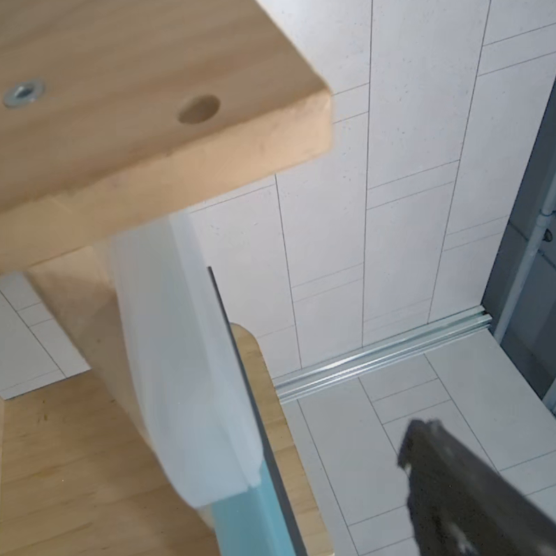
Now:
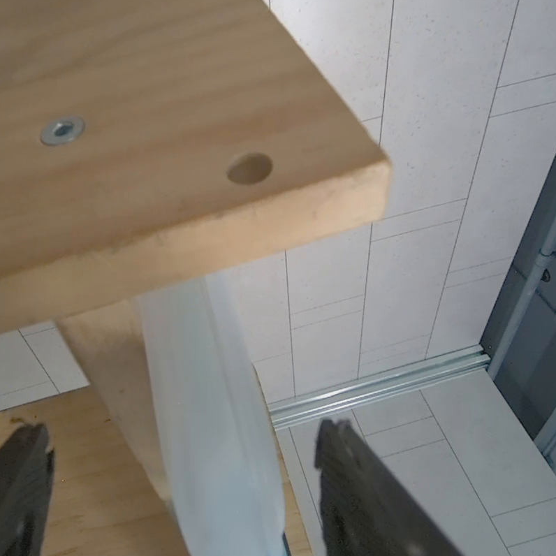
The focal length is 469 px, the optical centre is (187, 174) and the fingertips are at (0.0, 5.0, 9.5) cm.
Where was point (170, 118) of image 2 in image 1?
[125, 73]
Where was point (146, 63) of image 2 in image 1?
[106, 26]
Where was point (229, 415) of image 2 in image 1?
[201, 356]
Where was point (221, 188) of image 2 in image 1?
[170, 129]
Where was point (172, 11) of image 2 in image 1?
out of view
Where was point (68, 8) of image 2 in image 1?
out of view
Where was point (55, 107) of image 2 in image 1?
[18, 72]
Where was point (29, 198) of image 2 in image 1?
out of view
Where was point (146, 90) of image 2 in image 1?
[104, 50]
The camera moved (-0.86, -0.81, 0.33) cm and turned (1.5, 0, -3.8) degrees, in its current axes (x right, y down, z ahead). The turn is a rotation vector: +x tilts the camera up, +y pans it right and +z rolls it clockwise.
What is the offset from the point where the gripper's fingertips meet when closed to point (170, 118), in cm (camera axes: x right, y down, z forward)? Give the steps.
Same point in image 1: (125, 73)
Lens distortion: small
With the camera's turn undone = (125, 73) rotated by (-1.5, 0, 3.8) degrees = (132, 82)
Parallax in x = 132 - 170 = -38 px
Pixels from centre = 132 - 187 = -55 px
Depth = (focal length * move right - pixels from centre * move ahead) / parallax = (469 * (-0.86) - (-55) * 0.33) / (-38) = (-403.34 - (-18.15)) / (-38) = -385.19 / (-38) = 10.1 cm
Right of the camera = (x - centre x) * depth / focal length = (170 - 187) * 10.1 / 469 = -0.4 cm
Down from the camera = (y - centre y) * depth / focal length = (118 - 174) * 10.1 / 469 = -1.2 cm
Offset = (right, down, depth) - fingertips = (-0.4, -1.2, 10.1) - (0.0, 5.0, 9.5) = (-0.4, -6.2, 0.6) cm
Would the fingertips close on that exact spot? no
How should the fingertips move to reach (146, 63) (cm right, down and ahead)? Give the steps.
Same point in image 1: (106, 26)
Lens distortion: small
With the camera's turn undone = (106, 26) rotated by (-1.5, 0, 3.8) degrees = (116, 34)
Parallax in x = 116 - 146 = -30 px
Pixels from centre = 116 - 187 = -71 px
Depth = (focal length * move right - pixels from centre * move ahead) / parallax = (469 * (-0.86) - (-71) * 0.33) / (-30) = (-403.34 - (-23.43)) / (-30) = -379.91 / (-30) = 12.7 cm
Right of the camera ~ -1.1 cm
Down from the camera ~ -2.8 cm
Offset = (right, down, depth) - fingertips = (-1.1, -2.8, 12.7) - (0.0, 5.0, 9.5) = (-1.1, -7.8, 3.2) cm
Would the fingertips close on that exact spot? no
